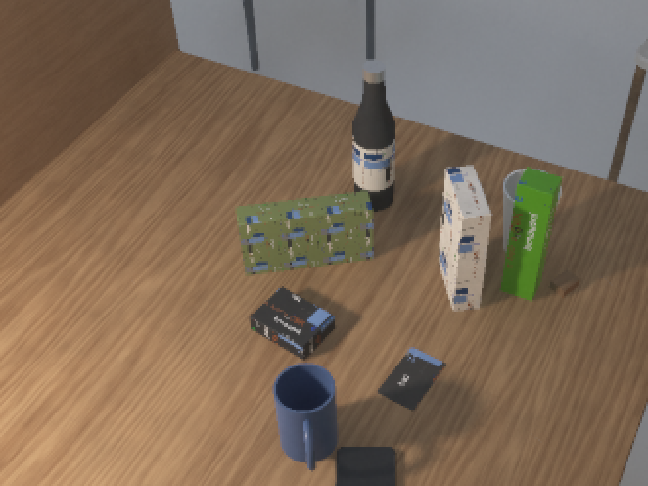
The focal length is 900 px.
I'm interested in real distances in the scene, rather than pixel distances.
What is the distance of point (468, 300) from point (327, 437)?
29.2cm

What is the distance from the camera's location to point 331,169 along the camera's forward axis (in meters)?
1.429

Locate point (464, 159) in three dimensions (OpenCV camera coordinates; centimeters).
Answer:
(22.4, -13.2, 143.6)

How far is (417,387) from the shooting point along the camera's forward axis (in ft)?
3.688

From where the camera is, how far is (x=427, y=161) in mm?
1435

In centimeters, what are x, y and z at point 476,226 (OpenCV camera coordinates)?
(18.7, -2.1, 110.3)

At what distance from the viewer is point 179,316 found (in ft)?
4.021

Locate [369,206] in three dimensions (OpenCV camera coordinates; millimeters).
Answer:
(61, -48, 1222)

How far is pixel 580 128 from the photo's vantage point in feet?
9.074

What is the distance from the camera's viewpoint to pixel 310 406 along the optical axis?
108.6 cm

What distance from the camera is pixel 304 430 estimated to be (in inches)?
38.73

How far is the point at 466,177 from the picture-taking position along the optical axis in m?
1.142

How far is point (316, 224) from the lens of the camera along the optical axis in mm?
1224

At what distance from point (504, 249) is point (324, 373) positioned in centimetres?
39.6
